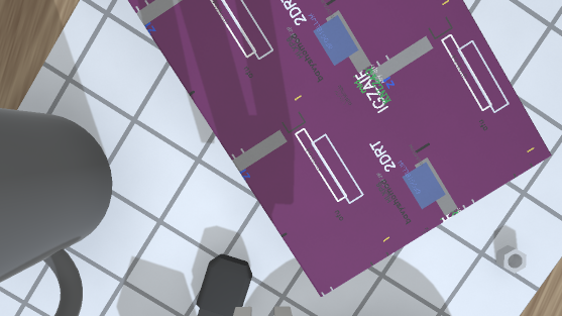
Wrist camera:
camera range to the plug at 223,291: 18.2 cm
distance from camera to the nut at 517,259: 19.4 cm
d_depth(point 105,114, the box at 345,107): 5.3 cm
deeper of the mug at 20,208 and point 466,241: point 466,241
